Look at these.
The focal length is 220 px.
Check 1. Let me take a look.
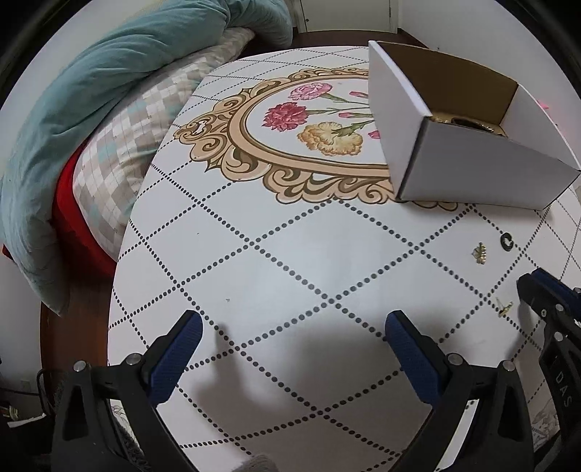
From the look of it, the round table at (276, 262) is 13.9 centimetres from the camera.
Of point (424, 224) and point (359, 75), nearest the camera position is point (424, 224).
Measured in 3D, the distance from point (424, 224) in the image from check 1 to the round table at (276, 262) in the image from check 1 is 10.2 centimetres.
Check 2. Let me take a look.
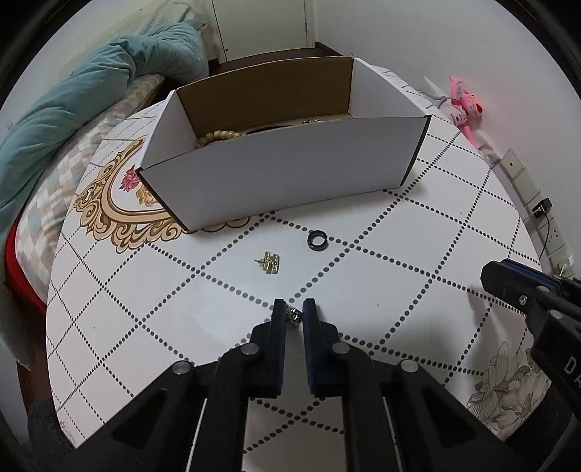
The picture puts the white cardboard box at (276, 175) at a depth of 13.0 centimetres.
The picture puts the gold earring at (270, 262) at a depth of 14.6 centimetres.
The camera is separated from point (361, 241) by 14.8 centimetres.
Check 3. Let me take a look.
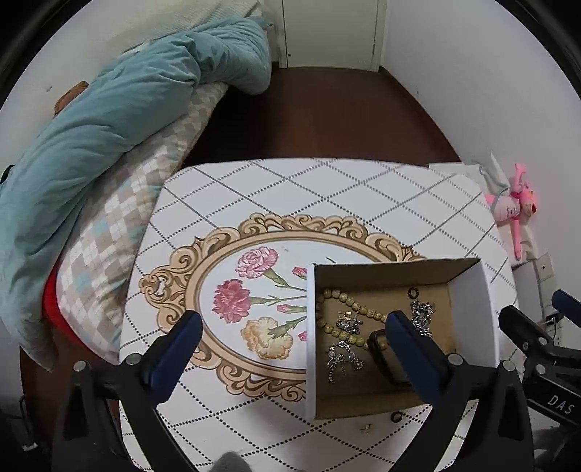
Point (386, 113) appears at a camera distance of 113.5 centimetres.
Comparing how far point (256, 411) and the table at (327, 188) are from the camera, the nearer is point (256, 411).
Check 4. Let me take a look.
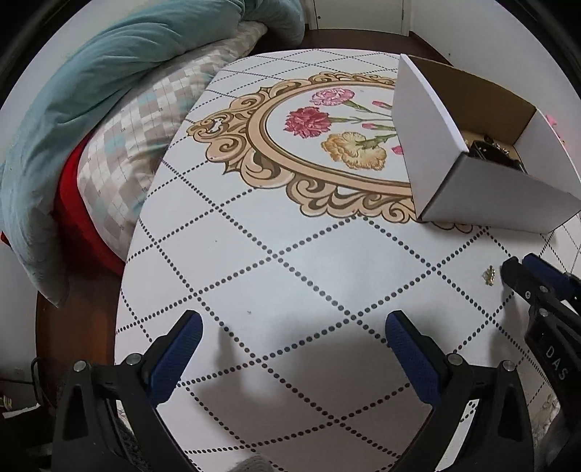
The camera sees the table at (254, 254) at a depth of 14.9 centimetres.
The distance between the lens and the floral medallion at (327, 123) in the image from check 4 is 18.3 centimetres.
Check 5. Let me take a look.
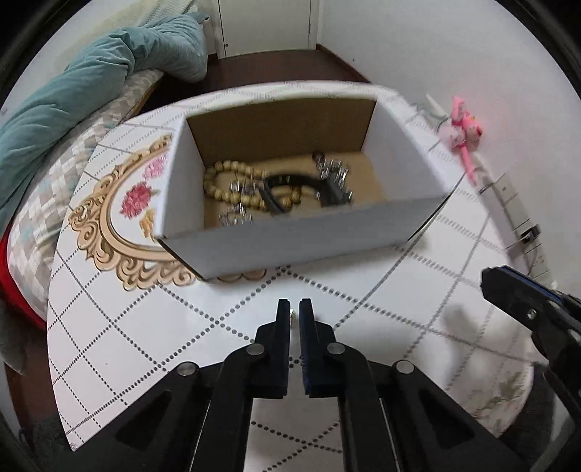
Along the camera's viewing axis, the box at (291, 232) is 12.2 centimetres out.
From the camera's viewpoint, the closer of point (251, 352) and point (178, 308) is point (251, 352).
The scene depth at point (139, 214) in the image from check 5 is 19.0 centimetres.
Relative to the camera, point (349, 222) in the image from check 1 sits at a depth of 14.0 centimetres.
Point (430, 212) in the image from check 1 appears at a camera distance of 13.2 centimetres.
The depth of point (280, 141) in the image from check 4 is 18.2 centimetres.
